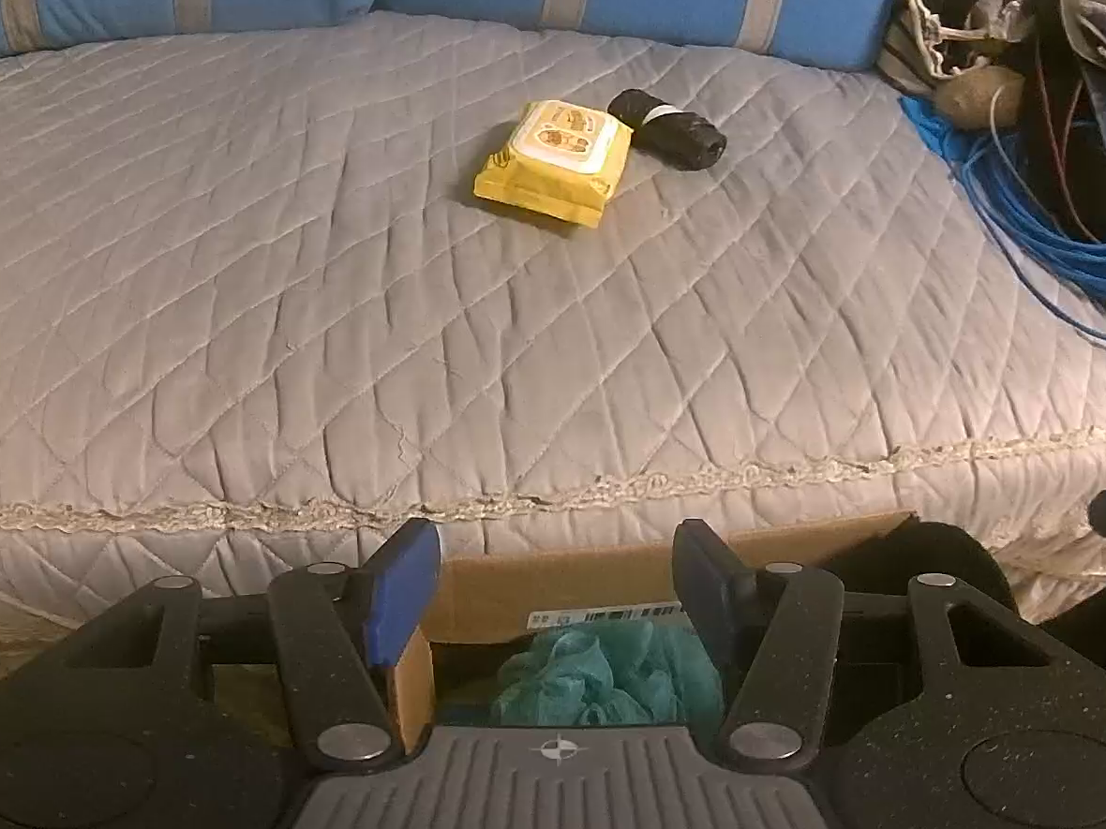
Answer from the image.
the yellow soft pack at pixel (560, 163)-the quilted grey bedspread at pixel (196, 306) closer to camera ... the quilted grey bedspread
width (the yellow soft pack at pixel (560, 163)) ... 8.1 centimetres
point-to-point distance the quilted grey bedspread at pixel (196, 306)–the yellow soft pack at pixel (560, 163) ... 24.7 centimetres
